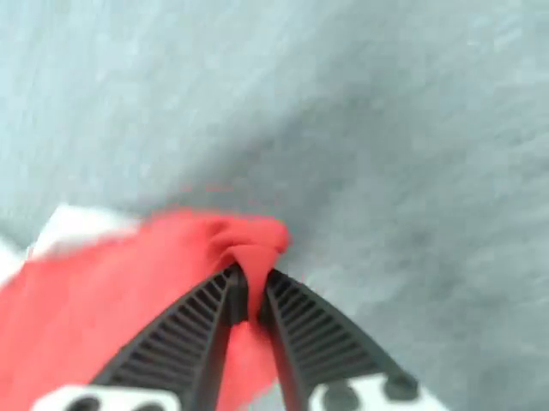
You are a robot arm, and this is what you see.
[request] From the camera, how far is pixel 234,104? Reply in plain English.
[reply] The camera sees pixel 234,104 at a depth of 21.5 cm.
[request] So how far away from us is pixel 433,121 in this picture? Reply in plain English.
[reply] Seen from the camera, pixel 433,121 lies at a depth of 20.5 cm.
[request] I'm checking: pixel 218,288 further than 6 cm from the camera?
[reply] Yes.
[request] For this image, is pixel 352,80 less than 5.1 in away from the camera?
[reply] No.
